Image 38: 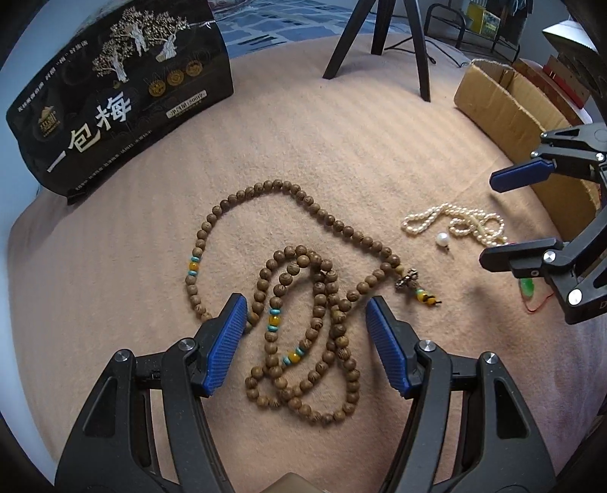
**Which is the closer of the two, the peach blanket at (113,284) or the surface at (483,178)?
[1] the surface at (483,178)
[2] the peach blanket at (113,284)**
2

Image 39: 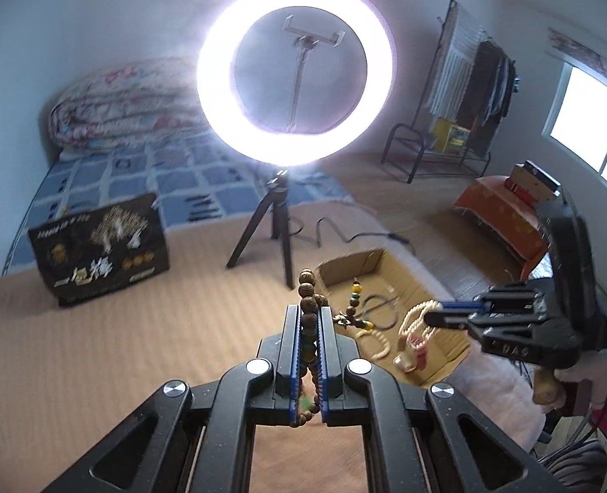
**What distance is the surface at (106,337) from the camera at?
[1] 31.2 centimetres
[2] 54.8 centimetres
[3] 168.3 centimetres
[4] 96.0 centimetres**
1

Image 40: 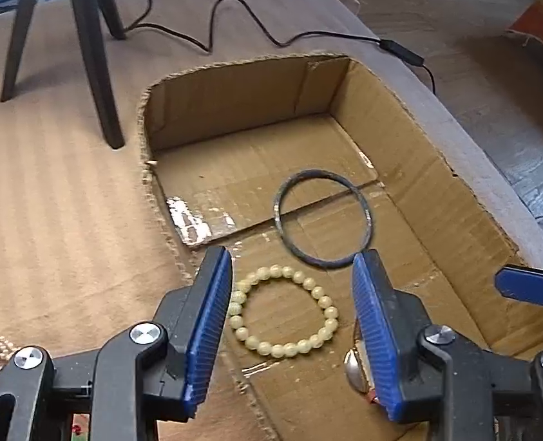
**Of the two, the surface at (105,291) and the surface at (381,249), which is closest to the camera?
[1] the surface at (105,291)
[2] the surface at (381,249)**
1

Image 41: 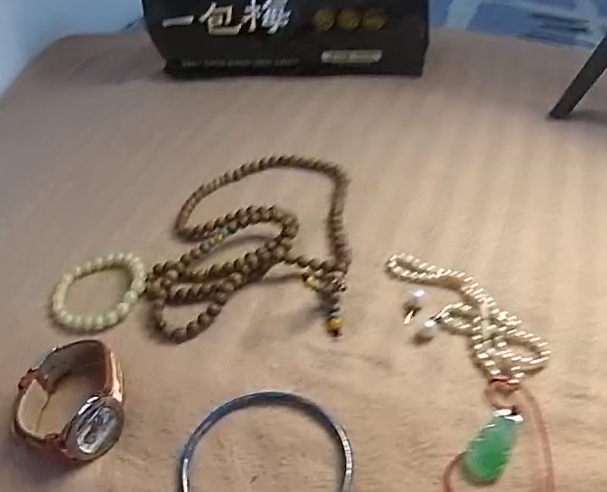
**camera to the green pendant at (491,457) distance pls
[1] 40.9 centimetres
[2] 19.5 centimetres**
2

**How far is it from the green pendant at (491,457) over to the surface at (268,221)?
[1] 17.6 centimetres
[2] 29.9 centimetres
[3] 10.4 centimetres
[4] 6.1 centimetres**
1

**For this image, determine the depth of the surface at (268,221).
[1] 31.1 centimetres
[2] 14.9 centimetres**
1

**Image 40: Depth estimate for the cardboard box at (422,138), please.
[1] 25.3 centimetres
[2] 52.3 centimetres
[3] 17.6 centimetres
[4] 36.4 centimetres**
1

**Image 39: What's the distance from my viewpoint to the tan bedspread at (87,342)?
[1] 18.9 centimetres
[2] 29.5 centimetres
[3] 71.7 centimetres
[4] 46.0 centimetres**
2

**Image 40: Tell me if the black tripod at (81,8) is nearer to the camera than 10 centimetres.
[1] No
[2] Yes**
1

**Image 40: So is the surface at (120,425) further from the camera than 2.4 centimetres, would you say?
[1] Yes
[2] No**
1

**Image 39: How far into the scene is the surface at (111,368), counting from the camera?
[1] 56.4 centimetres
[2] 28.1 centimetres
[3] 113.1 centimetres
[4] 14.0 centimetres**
2

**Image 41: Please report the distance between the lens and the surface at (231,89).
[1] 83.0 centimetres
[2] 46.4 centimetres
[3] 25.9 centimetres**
2

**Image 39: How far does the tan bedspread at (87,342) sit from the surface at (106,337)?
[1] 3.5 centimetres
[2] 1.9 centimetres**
1

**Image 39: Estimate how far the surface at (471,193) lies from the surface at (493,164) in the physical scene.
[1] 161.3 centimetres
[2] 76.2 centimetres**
1

